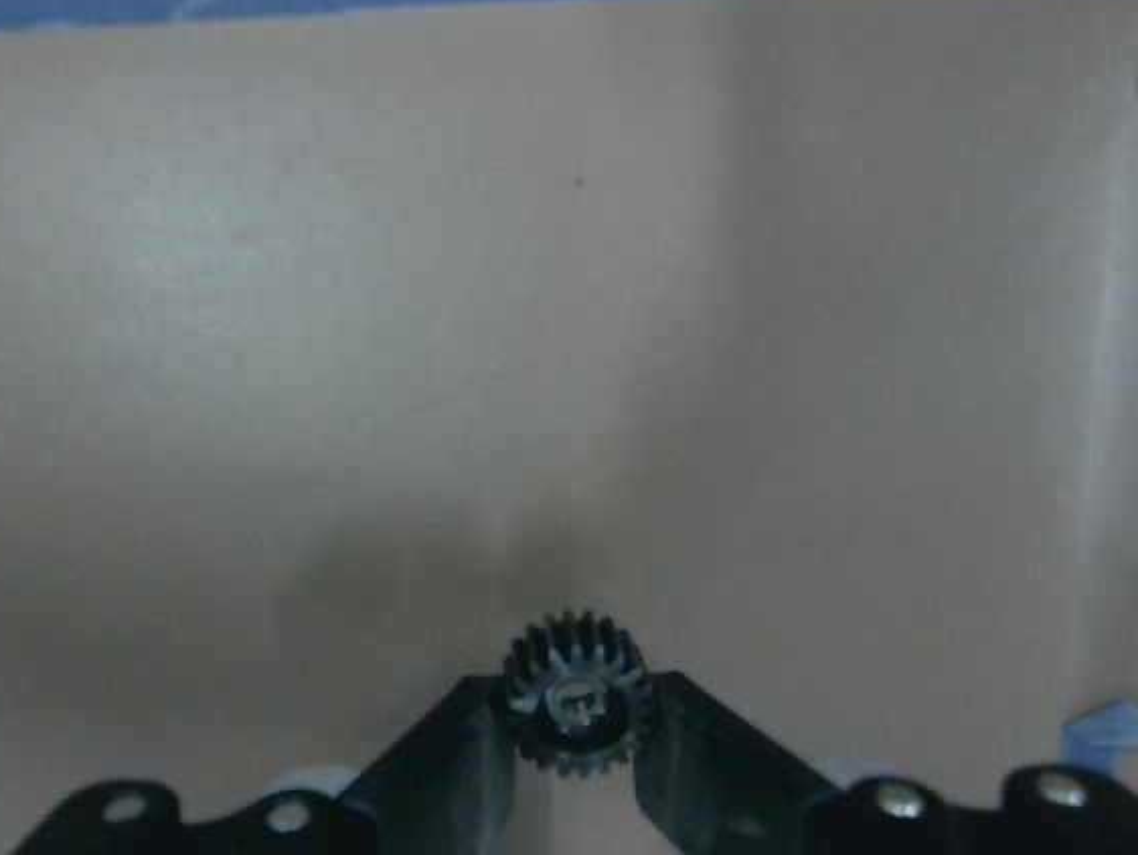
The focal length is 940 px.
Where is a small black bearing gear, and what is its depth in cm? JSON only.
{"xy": [578, 683], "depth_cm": 13.9}
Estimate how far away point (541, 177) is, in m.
0.14
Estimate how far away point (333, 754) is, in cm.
16.0
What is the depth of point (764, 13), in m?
0.13
